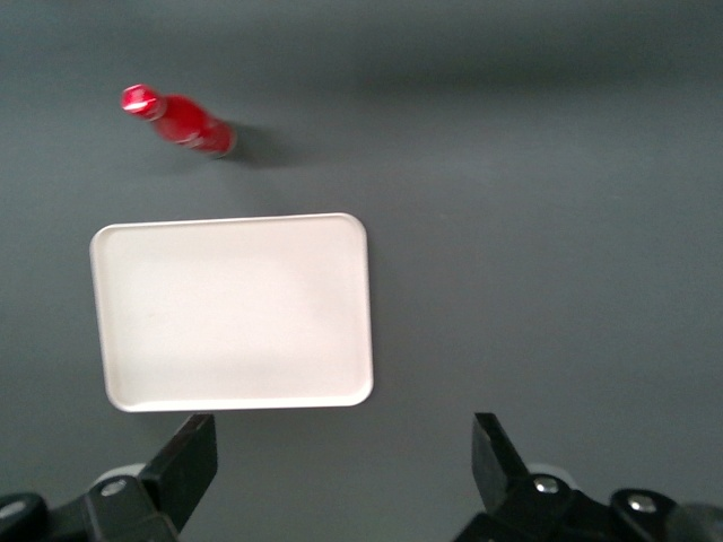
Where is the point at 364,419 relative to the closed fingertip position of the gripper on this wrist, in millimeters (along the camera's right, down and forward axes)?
(6, 159, 468)

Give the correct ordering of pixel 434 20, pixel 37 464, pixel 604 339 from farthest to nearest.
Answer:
pixel 37 464, pixel 604 339, pixel 434 20

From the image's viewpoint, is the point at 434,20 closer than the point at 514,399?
Yes

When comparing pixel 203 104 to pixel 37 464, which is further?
pixel 37 464

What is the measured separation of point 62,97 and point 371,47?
16.74 inches

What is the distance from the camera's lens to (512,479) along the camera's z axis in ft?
0.335

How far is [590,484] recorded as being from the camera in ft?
2.049

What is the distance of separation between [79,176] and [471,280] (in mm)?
562

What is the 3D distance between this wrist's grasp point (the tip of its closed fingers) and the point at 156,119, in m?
0.399

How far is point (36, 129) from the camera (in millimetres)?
594

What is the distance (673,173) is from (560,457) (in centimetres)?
42.4

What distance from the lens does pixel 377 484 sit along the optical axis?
0.633 m

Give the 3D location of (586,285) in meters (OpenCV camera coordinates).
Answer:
(0.302, 0.019, 0.595)

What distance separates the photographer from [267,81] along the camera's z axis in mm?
579

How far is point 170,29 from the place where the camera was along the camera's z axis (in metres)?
0.575

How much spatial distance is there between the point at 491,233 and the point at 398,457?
34.7 centimetres

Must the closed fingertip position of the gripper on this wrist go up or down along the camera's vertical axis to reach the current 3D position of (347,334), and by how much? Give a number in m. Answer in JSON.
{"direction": "down", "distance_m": 0.035}

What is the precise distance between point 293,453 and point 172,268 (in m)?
0.317

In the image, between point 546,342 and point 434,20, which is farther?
point 546,342

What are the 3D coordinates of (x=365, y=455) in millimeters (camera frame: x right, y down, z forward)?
(-2, 267, 629)

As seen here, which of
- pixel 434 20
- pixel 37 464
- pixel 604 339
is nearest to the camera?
pixel 434 20

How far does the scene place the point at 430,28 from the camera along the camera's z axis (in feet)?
1.857

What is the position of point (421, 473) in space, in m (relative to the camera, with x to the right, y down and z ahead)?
(0.080, 0.294, 0.630)

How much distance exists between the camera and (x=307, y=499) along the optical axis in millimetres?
639

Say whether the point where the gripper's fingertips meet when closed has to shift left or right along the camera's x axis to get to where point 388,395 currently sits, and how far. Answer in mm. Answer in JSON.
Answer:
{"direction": "right", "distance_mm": 40}

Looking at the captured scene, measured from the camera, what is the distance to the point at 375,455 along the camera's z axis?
629 millimetres

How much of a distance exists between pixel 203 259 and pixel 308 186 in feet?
0.583
